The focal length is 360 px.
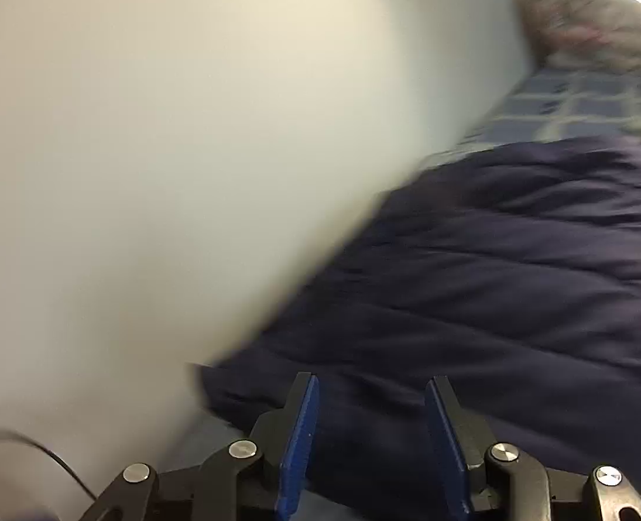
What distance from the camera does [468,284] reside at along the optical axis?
245 mm

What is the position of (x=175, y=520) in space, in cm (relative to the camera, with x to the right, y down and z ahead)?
(-3.7, 6.0, 6.4)

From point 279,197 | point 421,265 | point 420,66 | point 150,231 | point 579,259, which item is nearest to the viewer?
point 579,259

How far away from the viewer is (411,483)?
0.485ft

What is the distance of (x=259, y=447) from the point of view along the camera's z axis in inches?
3.08

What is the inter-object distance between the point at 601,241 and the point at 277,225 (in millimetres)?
358

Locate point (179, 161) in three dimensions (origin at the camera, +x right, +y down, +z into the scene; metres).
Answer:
(-0.150, -0.105, 0.353)

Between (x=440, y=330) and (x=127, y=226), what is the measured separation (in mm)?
304

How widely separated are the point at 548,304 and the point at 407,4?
594 mm

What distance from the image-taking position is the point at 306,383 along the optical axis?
0.107 m

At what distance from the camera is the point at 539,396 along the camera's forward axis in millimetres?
155

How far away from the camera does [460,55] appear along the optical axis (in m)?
0.666

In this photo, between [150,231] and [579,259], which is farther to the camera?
[150,231]

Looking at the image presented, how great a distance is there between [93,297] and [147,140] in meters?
0.164

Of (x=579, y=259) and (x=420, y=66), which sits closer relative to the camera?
(x=579, y=259)

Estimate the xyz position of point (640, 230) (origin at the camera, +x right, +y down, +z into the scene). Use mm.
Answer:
(246, -29, 199)

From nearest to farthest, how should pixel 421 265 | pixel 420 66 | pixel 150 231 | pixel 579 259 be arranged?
pixel 579 259
pixel 421 265
pixel 150 231
pixel 420 66

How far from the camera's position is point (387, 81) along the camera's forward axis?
53.5 centimetres

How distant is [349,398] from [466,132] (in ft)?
1.595

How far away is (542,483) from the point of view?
0.176 ft

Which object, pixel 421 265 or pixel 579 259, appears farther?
pixel 421 265

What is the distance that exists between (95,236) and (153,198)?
0.072 metres

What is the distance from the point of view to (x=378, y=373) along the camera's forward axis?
218mm
